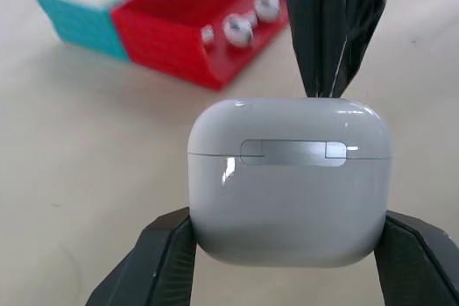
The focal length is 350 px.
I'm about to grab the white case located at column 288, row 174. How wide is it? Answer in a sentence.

The white case located at column 288, row 174 has a width of 50 millimeters.

